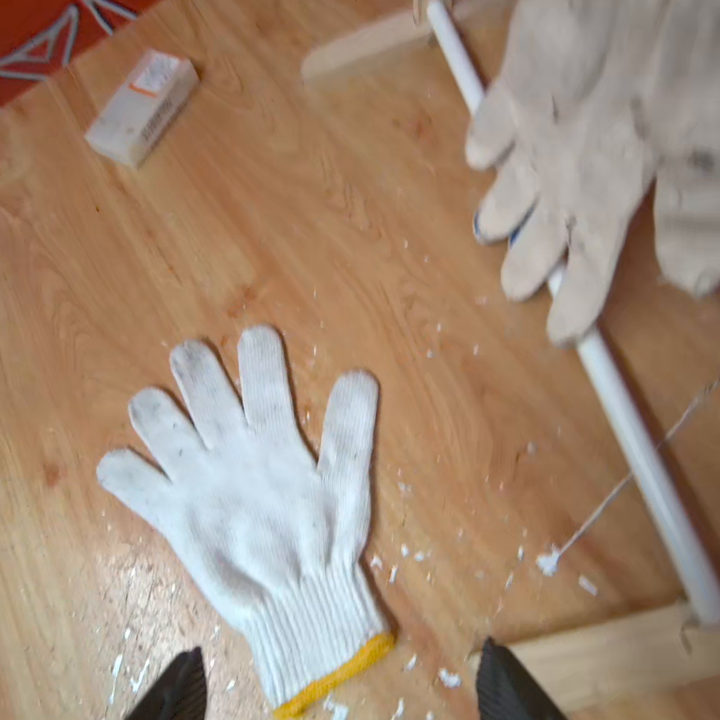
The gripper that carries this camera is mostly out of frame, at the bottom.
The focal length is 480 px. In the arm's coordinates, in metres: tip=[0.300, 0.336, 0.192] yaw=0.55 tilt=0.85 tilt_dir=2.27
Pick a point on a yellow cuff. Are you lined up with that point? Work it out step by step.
Yellow cuff: at (381, 641)
Going straight down, the gripper lands at: (397, 629)
Gap right in the image ≈ -0.008 m
Gap up in the image ≈ -0.005 m
Image right, in the arm's axes = (cos(yaw), sin(yaw)) = (cos(0.55), sin(0.55)) = (0.853, 0.523)
Image up, in the arm's axes = (-sin(yaw), cos(yaw)) = (-0.523, 0.853)
Move = gap right * image right + gap up * image up = -0.008 * (0.853, 0.523) + (-0.005) * (-0.523, 0.853) = (-0.004, -0.008) m
New position = tip + move = (0.300, 0.336) + (-0.004, -0.008) = (0.296, 0.328) m
Distance to move = sqrt((-0.004)^2 + (-0.008)^2) = 0.009 m
Lined up (within 0.02 m)? 0.009 < 0.02, so yes
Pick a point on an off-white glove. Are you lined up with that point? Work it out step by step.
Off-white glove: at (263, 517)
Going straight down, the gripper lands at: (397, 629)
Gap right in the image ≈ -0.077 m
Gap up in the image ≈ 0.056 m
Image right, in the arm's axes = (cos(yaw), sin(yaw)) = (cos(0.55), sin(0.55)) = (0.853, 0.523)
Image up, in the arm's axes = (-sin(yaw), cos(yaw)) = (-0.523, 0.853)
Move = gap right * image right + gap up * image up = -0.077 * (0.853, 0.523) + 0.056 * (-0.523, 0.853) = (-0.095, 0.007) m
New position = tip + move = (0.300, 0.336) + (-0.095, 0.007) = (0.205, 0.343) m
Distance to move = sqrt((-0.095)^2 + 0.007^2) = 0.095 m
Lined up (within 0.02 m)? 0.095 >= 0.02, so no
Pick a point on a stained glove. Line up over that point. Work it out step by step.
Stained glove: at (671, 116)
Going straight down, the gripper lands at: (397, 629)
Gap right in the image ≈ 0.109 m
Gap up in the image ≈ 0.160 m
Image right, in the arm's axes = (cos(yaw), sin(yaw)) = (cos(0.55), sin(0.55)) = (0.853, 0.523)
Image up, in the arm's axes = (-sin(yaw), cos(yaw)) = (-0.523, 0.853)
Move = gap right * image right + gap up * image up = 0.109 * (0.853, 0.523) + 0.160 * (-0.523, 0.853) = (0.009, 0.193) m
New position = tip + move = (0.300, 0.336) + (0.009, 0.193) = (0.309, 0.529) m
Distance to move = sqrt(0.009^2 + 0.193^2) = 0.193 m
Lined up already (within 0.02 m)? 0.193 >= 0.02, so no
